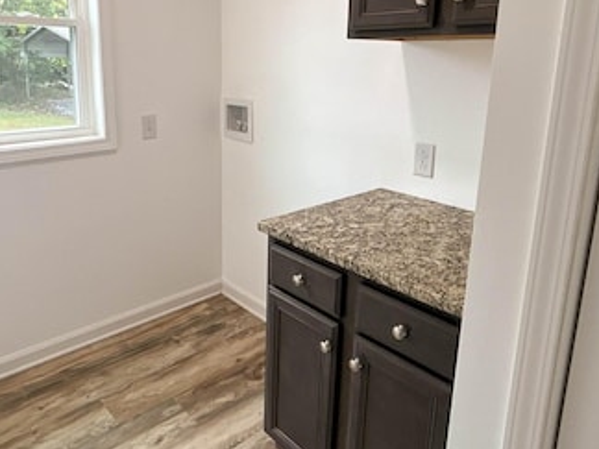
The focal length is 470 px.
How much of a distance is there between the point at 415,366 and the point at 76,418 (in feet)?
4.80

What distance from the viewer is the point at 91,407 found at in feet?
6.69

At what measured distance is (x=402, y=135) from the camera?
190 cm

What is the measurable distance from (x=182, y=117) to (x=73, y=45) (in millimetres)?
655

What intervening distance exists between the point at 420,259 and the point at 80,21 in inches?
72.3

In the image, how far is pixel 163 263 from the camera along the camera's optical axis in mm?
2635

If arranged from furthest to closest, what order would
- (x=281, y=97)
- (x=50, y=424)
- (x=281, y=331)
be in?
(x=281, y=97) > (x=50, y=424) > (x=281, y=331)

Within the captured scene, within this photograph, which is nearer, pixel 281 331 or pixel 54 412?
pixel 281 331

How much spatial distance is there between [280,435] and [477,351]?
1.01 m

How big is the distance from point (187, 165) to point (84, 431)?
134 cm

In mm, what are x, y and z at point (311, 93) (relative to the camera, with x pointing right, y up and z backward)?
(46, 630, -2169)

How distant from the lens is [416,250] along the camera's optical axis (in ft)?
4.58

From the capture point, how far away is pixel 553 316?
32.7 inches

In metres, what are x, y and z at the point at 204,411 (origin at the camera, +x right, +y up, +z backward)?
(-0.42, -0.76, -2.07)

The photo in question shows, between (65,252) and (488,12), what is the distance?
202 cm

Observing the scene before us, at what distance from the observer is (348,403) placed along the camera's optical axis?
1492 mm

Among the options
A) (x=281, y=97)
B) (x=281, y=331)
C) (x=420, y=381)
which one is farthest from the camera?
(x=281, y=97)

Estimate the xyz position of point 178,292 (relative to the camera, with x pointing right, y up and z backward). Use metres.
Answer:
(-0.72, -0.38, -2.76)

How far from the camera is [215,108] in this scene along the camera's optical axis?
102 inches

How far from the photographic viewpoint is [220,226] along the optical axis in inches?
113

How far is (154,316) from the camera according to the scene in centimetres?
266

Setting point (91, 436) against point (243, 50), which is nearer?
point (91, 436)

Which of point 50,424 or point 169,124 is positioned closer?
point 50,424
